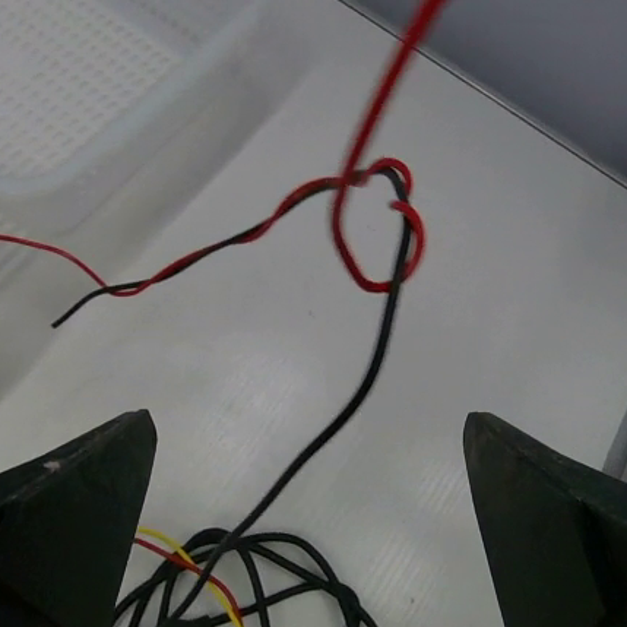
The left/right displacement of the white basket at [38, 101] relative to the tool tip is 210 millimetres left.
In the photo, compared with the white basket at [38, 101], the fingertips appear lower.
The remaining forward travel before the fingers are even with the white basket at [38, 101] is 333 millimetres.
